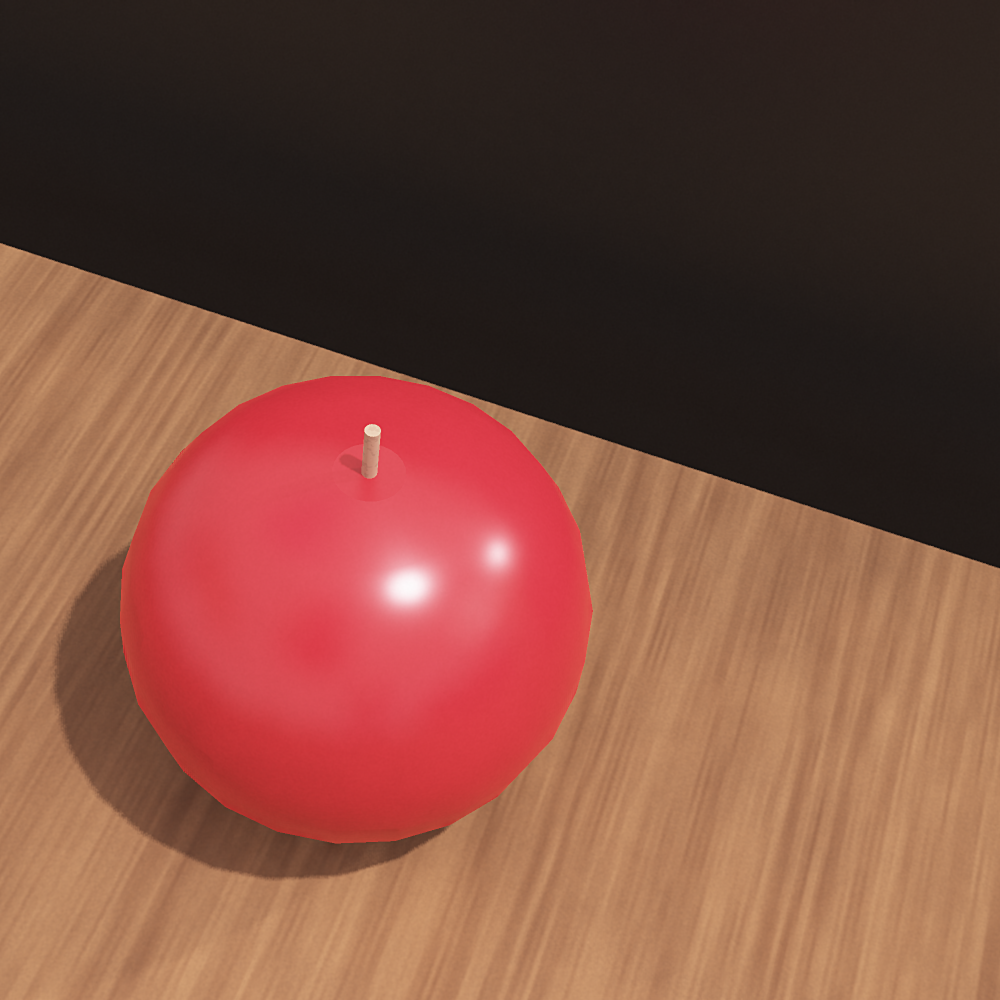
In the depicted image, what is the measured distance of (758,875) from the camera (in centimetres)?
31.1

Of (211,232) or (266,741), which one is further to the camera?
(211,232)

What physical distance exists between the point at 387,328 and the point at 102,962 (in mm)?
190

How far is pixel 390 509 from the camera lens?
0.260 meters

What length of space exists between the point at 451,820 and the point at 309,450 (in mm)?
67

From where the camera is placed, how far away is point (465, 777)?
0.268 m

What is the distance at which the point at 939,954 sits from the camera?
305 mm

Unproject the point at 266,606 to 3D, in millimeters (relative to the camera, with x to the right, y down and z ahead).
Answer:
(-35, 16, 254)

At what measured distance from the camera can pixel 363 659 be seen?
0.832ft

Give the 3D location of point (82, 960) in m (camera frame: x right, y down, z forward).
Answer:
(-0.071, 0.079, 0.287)

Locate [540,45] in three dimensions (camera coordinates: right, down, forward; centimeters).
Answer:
(0.8, -9.4, 34.7)

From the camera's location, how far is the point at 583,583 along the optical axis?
0.282 m

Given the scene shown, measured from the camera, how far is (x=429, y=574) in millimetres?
257

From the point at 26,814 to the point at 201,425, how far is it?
9.7cm

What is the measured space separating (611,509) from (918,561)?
6.7cm

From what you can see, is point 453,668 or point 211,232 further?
point 211,232

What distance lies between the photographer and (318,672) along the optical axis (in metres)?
0.254

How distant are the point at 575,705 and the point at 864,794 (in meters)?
0.058

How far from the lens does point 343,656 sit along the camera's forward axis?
25.3 centimetres

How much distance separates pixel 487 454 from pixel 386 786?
5.6cm
